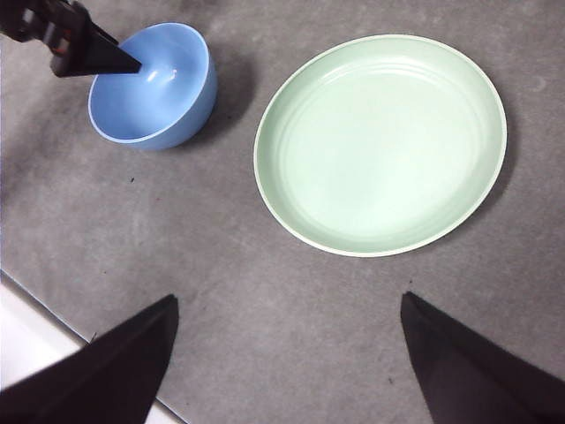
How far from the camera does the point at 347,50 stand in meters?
0.363

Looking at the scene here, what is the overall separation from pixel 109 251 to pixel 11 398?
1.161ft

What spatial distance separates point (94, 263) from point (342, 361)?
0.264 m

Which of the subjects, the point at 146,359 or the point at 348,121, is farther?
the point at 348,121

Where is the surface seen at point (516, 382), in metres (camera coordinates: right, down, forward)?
(0.042, 0.032, 0.074)

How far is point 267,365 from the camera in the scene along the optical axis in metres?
0.313

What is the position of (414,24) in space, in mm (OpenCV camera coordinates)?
(118, -176, 378)

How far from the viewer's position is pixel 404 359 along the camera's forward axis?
0.931 feet

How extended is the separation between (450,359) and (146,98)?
16.57 inches

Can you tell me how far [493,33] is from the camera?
0.348 m

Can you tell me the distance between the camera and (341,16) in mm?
409

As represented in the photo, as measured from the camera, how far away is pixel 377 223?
0.319 meters

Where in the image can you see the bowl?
(154,84)

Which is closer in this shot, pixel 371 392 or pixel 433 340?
pixel 433 340

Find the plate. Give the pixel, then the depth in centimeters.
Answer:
[380,142], 34.2 centimeters

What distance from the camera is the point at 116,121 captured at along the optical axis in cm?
40.1

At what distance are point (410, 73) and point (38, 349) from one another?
0.431 metres

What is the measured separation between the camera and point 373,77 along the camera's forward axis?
36.3 centimetres

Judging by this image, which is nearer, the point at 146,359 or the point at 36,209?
the point at 146,359
